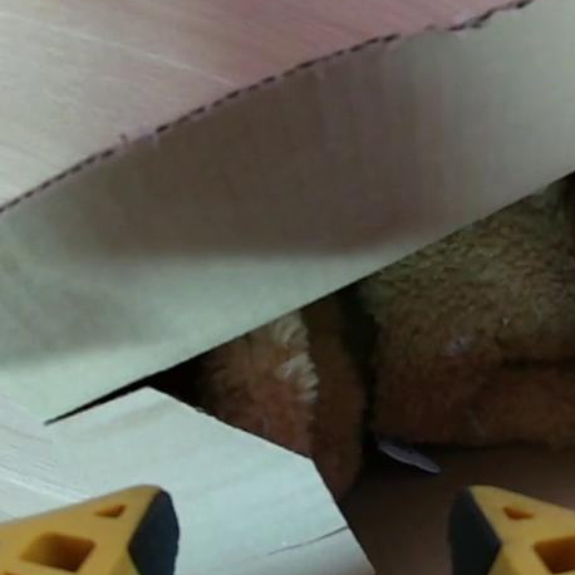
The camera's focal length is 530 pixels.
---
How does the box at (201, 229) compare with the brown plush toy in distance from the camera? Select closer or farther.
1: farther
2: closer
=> 2
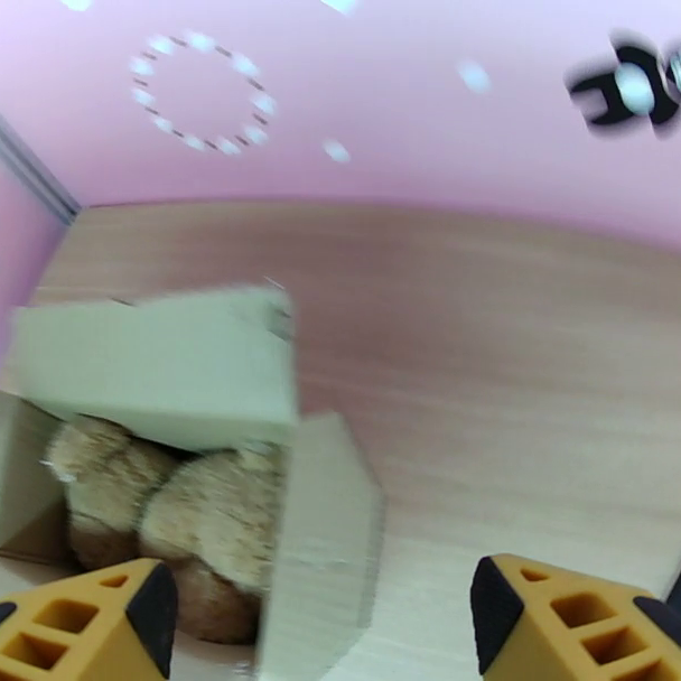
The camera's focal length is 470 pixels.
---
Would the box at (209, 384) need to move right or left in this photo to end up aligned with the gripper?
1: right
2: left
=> 1
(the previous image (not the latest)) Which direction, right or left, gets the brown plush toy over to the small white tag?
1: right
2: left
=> 1
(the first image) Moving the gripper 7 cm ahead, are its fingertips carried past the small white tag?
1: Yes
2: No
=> 2
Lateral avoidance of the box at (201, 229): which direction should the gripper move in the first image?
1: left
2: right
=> 2
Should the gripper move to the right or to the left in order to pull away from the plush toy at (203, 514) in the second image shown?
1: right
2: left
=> 1
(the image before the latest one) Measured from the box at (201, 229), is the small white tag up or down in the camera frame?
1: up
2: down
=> 2
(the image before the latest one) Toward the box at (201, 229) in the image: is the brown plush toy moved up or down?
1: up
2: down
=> 1
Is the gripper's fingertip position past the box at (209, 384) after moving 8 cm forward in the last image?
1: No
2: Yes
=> 1
